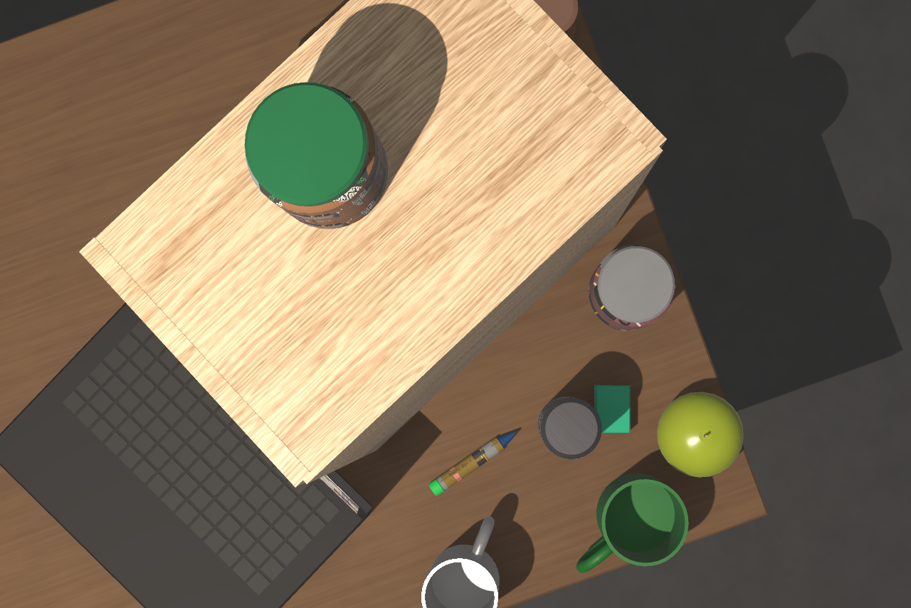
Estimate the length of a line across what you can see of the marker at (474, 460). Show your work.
Actual span ≈ 9.9 cm
Edge pixels: (432, 490), (518, 430)
Apparent span = √((518 - 432)² + (490 - 430)²) = 105 px
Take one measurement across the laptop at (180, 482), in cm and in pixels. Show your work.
Actual span ≈ 30.8 cm
Edge pixels: (62, 369), (295, 592)
Apparent span = √((295 - 62)² + (592 - 369)²) = 323 px
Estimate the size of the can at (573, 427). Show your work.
Actual span ≈ 5.4 cm
Edge pixels: (538, 427), (601, 427)
Apparent span = 601 - 538 = 63 px
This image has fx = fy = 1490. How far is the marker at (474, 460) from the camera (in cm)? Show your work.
Depth = focal length × actual span / apparent span = 1490 × 9.9 / 105 = 140.5 cm
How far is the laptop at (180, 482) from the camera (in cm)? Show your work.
Depth = focal length × actual span / apparent span = 1490 × 30.8 / 323 = 142.1 cm
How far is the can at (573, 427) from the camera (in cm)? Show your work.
Depth = focal length × actual span / apparent span = 1490 × 5.4 / 63 = 127.7 cm
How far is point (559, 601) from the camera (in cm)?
213.7
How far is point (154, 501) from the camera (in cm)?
141.6
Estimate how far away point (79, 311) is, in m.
1.440
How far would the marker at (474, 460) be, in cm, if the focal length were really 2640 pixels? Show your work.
Depth = focal length × actual span / apparent span = 2640 × 9.9 / 105 = 248.9 cm
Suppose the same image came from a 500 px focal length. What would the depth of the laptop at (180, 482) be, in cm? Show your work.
Depth = focal length × actual span / apparent span = 500 × 30.8 / 323 = 47.7 cm
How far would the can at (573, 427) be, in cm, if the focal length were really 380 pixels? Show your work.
Depth = focal length × actual span / apparent span = 380 × 5.4 / 63 = 32.6 cm
